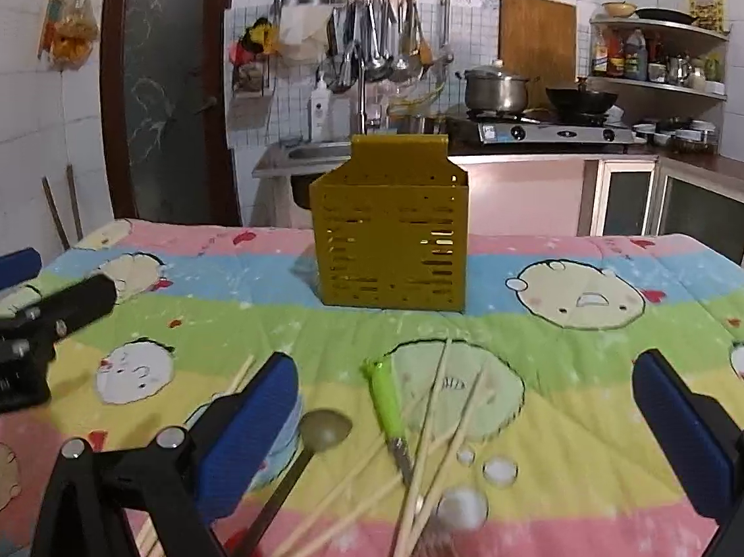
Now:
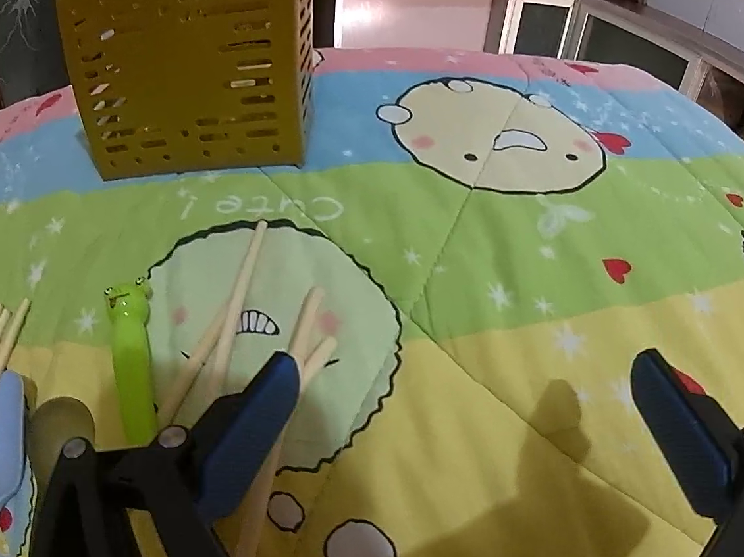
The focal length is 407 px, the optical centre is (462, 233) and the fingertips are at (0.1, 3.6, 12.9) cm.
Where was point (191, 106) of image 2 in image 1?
[398, 271]
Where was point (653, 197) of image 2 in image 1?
[671, 326]
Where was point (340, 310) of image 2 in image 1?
[495, 379]
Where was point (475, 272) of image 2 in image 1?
[562, 365]
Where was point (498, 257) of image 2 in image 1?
[574, 359]
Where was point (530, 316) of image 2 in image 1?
[589, 384]
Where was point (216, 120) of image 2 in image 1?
[414, 281]
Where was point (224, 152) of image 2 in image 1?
[417, 300]
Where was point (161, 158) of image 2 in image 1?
[372, 298]
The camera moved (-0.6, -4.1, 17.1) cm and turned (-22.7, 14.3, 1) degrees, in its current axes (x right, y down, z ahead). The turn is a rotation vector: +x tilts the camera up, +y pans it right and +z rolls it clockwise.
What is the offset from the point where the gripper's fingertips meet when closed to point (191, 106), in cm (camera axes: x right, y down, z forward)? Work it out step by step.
Same point in image 1: (398, 271)
Lens distortion: too large to triangulate
Depth by eye ~ 18.0 cm
Right of the camera ~ -15.0 cm
Down from the camera ~ -7.0 cm
From the fingertips = (right, down, depth) - fingertips = (-15.0, -7.0, 18.0) - (0.1, 3.6, 12.9) = (-15.1, -10.6, 5.1) cm
Between the fingers? no
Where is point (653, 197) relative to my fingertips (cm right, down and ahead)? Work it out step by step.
Same point in image 1: (671, 326)
Lens distortion: too large to triangulate
Depth by eye ~ 22.8 cm
Right of the camera ~ 11.6 cm
Down from the camera ~ -2.2 cm
From the fingertips = (right, down, depth) - fingertips = (11.6, -2.2, 22.8) - (0.1, 3.6, 12.9) = (11.5, -5.8, 9.9) cm
Between the fingers? no
